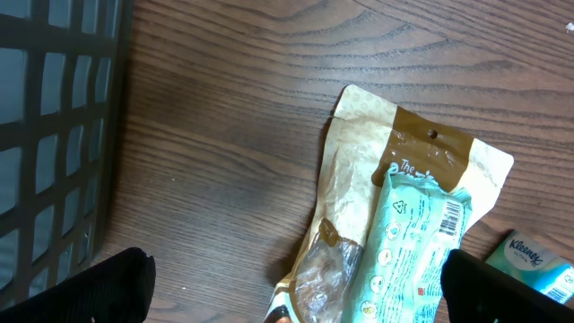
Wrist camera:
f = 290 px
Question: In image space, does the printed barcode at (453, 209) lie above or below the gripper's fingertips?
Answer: above

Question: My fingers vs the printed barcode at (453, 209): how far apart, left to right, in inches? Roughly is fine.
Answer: 5 to the right

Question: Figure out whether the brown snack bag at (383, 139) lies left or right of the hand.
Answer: right

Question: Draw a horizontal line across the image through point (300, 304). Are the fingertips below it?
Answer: no

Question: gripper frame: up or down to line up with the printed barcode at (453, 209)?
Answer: down

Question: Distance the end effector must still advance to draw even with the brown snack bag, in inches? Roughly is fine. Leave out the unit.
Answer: 5

